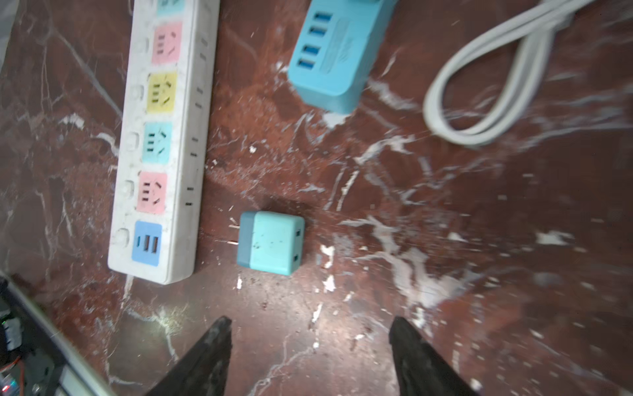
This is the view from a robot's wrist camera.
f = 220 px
Would a robot be mistaken if it reported that the white strip near (161, 148) appears right of the teal plug near (271, 243) in the camera image? Format: JSON
Answer: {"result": "yes"}
In a y-up frame laid over the photo, is the y component of the offset vector from the white strip near (161, 148) toward the teal plug near (271, 243) positive or negative? Format: JSON
Answer: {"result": "negative"}
To turn away from the white strip near (161, 148), should the wrist camera pan right or left? Format: JSON
Answer: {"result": "right"}
